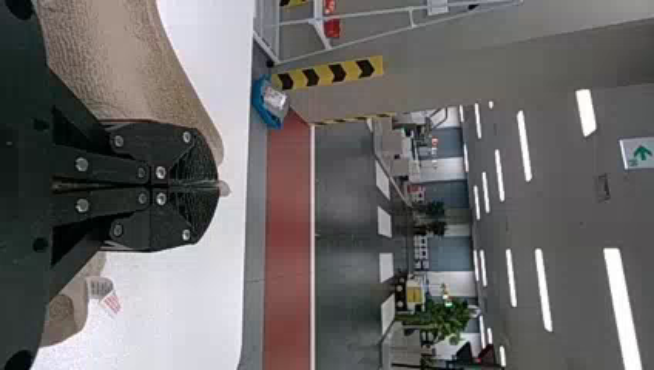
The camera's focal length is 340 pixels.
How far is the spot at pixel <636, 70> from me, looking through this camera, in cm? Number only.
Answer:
217.3
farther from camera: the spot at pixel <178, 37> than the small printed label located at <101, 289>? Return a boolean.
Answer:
True
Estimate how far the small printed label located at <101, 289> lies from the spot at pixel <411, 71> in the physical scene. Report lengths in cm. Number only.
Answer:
220.0
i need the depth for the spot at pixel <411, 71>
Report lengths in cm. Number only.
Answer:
217.6
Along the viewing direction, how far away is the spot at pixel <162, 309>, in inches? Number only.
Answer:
11.9
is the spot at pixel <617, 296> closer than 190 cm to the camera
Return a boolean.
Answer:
False
